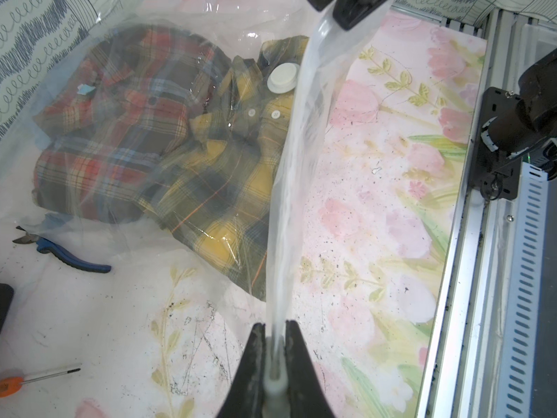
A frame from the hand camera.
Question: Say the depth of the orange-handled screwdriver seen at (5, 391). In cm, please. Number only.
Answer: 29.2

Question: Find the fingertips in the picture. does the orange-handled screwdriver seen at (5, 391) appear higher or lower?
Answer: lower

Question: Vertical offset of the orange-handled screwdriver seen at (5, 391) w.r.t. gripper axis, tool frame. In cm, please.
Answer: down by 24.0

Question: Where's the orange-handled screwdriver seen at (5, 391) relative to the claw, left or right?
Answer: left

